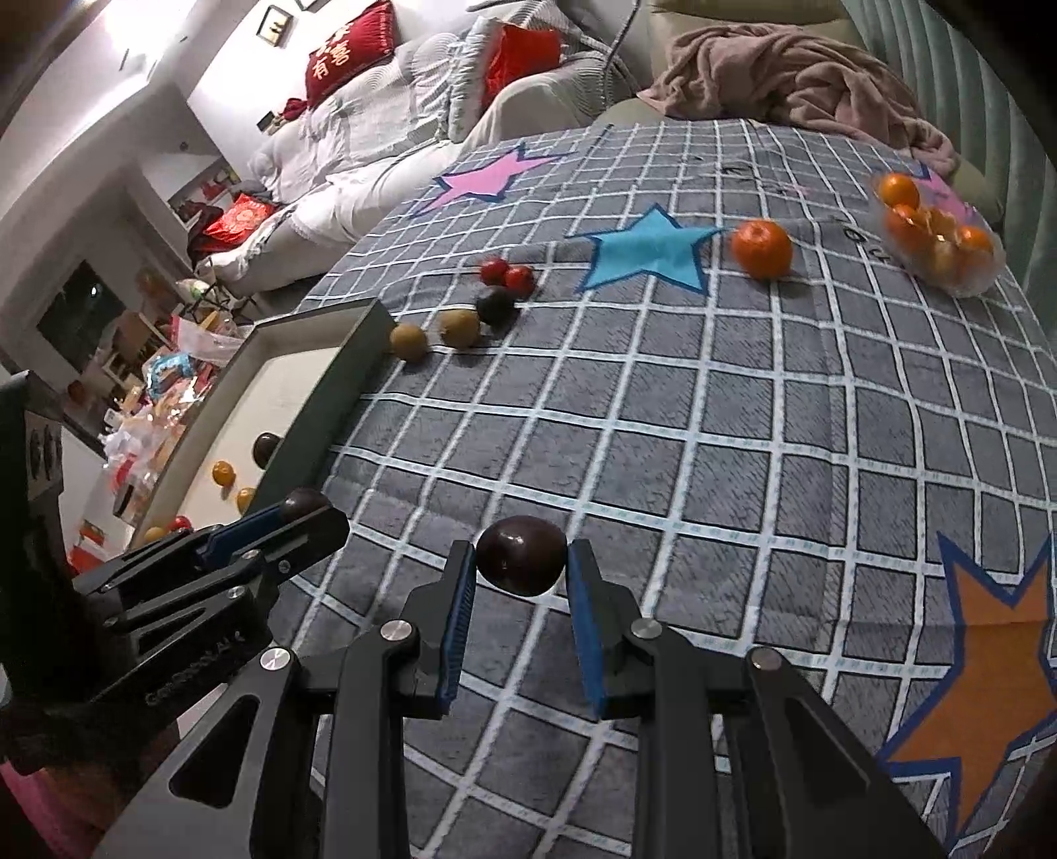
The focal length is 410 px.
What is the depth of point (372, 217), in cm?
120.5
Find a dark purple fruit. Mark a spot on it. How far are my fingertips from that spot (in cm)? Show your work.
Where the fingertips would meet: at (521, 563), depth ≈ 12.9 cm
Dark purple fruit: at (519, 550), depth ≈ 11.5 cm
Ahead = object depth − fingertip depth = 11.5 − 12.9 = -1.4 cm
Right of the fingertips ≈ -0.1 cm
Down from the fingertips ≈ -0.8 cm
Straight-line distance = √(ahead² + right² + down²) = √((-1.4)² + (-0.1)² + (-0.8)²) = 1.6 cm
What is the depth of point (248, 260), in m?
1.759
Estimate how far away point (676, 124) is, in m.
0.400
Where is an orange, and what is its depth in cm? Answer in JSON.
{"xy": [761, 246], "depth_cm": 18.4}
